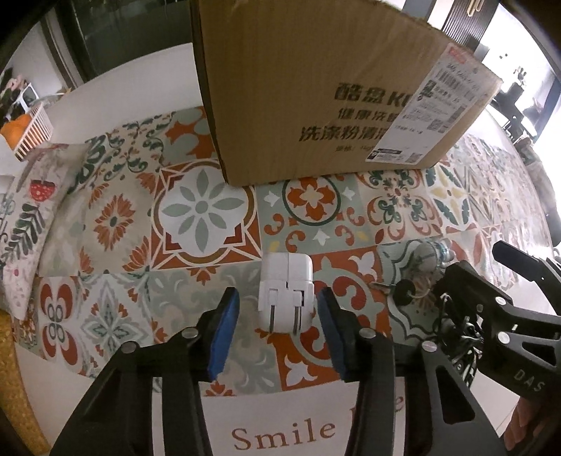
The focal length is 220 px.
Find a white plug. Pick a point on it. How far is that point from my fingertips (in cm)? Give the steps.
Where the fingertips would meet: pixel (277, 294), depth ~ 13.1 cm
White plug: pixel (287, 296), depth ~ 10.9 cm
Ahead = object depth - fingertip depth = 10.9 - 13.1 = -2.2 cm
Right of the fingertips ~ 0.5 cm
Down from the fingertips ~ -0.5 cm
Straight-line distance = sqrt(ahead**2 + right**2 + down**2) = sqrt((-2.2)**2 + 0.5**2 + (-0.5)**2) = 2.3 cm
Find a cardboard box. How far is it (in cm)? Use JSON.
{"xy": [304, 84], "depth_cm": 8.9}
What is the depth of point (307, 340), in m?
0.14
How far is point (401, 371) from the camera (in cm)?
6.0
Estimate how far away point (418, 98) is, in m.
0.10
